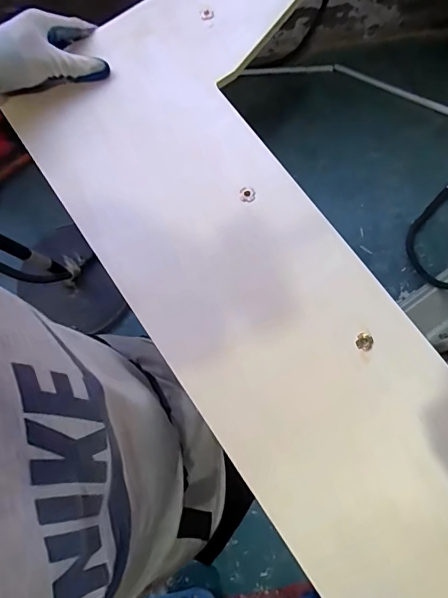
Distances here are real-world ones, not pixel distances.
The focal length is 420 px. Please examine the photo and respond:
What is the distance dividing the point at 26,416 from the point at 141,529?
0.649 feet

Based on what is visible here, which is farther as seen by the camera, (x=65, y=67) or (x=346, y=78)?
(x=346, y=78)

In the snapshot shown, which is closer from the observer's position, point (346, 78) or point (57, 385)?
point (57, 385)

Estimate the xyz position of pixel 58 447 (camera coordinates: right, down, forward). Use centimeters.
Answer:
(-9.8, 9.0, 28.7)

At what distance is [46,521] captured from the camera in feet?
0.880

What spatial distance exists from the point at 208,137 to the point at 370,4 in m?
1.390

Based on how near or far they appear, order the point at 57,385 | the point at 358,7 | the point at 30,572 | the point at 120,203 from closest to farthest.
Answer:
the point at 30,572 → the point at 57,385 → the point at 120,203 → the point at 358,7

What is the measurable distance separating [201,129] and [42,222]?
4.285 ft

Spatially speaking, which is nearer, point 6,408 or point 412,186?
point 6,408

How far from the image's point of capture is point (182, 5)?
20.43 inches

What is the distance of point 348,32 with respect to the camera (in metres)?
1.522

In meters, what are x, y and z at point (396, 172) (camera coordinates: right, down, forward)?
(0.638, -0.464, 1.439)

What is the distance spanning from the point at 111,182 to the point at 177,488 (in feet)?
1.139

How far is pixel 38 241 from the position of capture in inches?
63.00

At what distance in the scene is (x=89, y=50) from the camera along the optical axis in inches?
20.80

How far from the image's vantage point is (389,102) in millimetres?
1466

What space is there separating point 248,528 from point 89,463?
3.849 ft

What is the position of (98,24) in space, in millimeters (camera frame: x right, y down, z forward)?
(-147, -340, 535)

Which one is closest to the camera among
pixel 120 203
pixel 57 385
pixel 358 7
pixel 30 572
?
pixel 30 572

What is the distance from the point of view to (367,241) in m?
1.420

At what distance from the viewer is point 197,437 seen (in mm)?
564

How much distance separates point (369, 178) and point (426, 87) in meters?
0.560

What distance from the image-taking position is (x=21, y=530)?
0.251m
